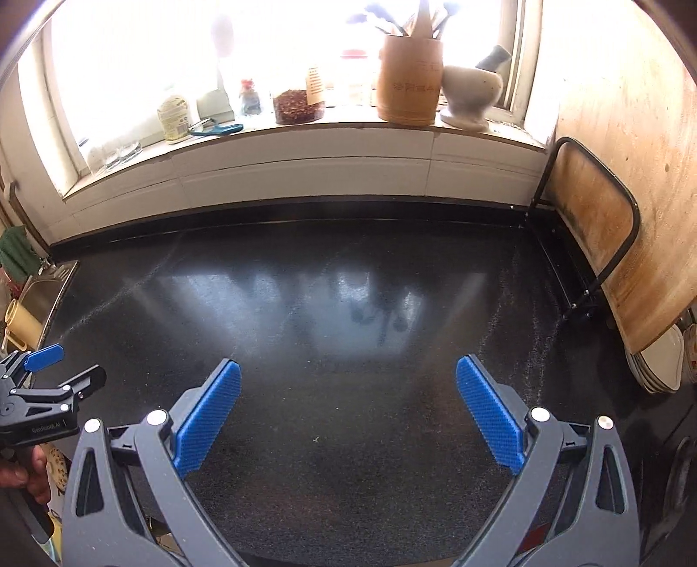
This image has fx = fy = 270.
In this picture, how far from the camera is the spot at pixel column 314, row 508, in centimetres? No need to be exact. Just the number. 21
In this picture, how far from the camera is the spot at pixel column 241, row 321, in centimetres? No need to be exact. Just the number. 34
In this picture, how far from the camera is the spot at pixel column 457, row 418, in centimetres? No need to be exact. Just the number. 26
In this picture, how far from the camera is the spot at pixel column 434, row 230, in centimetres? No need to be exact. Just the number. 44
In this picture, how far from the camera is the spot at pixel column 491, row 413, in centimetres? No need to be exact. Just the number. 8
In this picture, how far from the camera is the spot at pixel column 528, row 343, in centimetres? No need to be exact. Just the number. 31
